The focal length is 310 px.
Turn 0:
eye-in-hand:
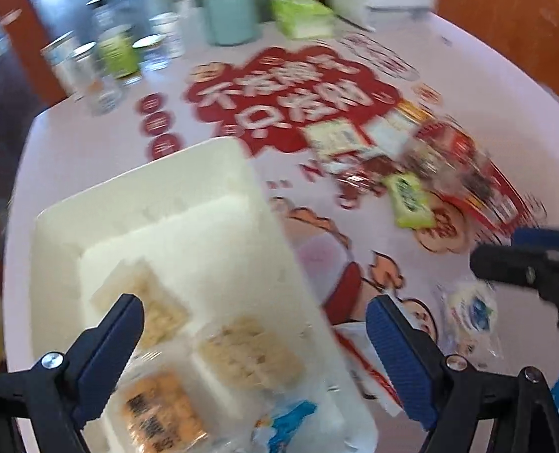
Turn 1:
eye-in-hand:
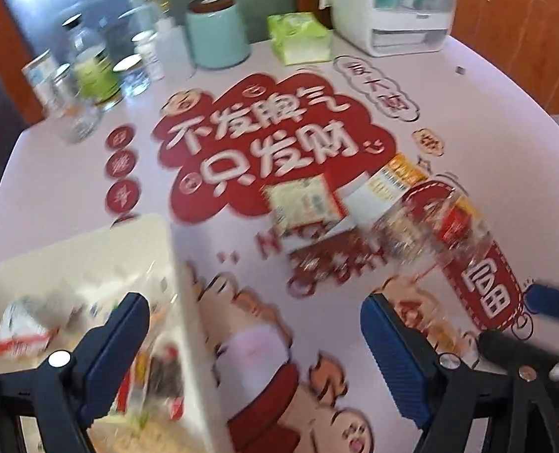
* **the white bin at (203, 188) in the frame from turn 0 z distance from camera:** 12.8 inches
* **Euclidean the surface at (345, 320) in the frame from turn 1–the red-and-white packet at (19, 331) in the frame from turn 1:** 12.6 inches
